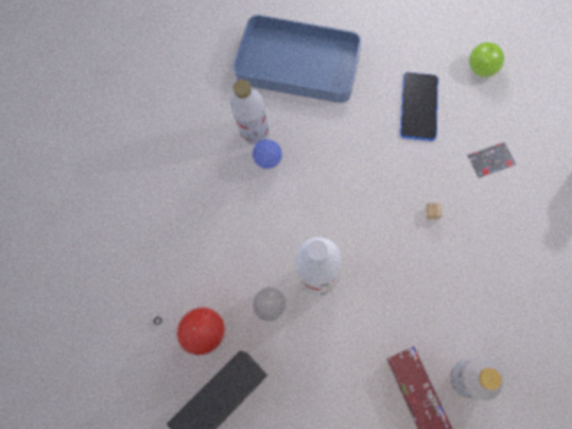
Tell me the distance from the camera to the card seen at 491,159.
Answer:
Close to 0.927 metres.
What's the camera's distance to the point at 309,28?
Answer:
The camera is 1.022 metres from the point at 309,28.
Determine whether the bottle seen at 318,266 is positioned at a distance of less than 1 metre from the camera.
Answer:
yes
Work out how far the box seen at 423,405 is from the camera's viewpoint.
Answer:
About 0.777 metres.
